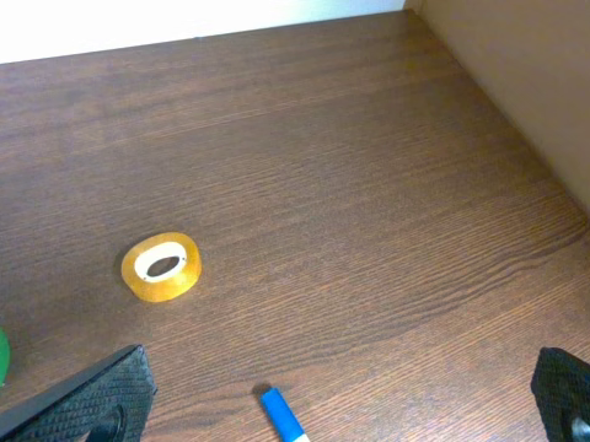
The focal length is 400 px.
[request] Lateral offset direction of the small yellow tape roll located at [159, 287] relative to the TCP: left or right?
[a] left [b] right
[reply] a
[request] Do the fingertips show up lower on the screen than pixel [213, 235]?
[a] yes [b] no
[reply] a
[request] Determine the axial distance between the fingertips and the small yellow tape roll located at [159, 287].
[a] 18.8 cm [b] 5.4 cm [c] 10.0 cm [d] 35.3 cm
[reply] a
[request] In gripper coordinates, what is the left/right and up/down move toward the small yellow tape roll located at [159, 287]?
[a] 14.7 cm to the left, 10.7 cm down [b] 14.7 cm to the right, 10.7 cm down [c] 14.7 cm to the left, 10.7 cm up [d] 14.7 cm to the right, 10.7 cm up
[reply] a
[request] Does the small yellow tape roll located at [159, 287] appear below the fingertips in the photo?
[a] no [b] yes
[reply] a
